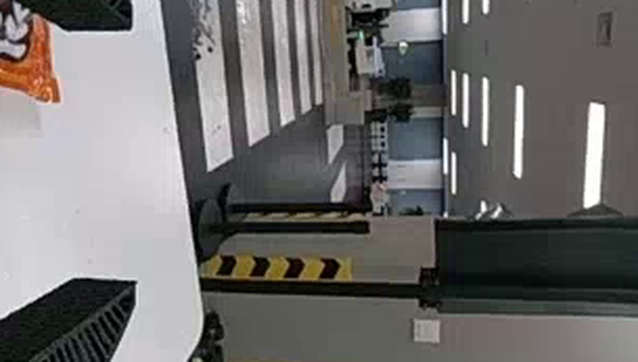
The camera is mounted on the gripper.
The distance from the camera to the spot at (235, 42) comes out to 2.96 m.
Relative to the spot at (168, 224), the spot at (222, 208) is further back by 2.14 m.
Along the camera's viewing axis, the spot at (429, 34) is 13.06 m out.
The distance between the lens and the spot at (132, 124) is 0.51 m.
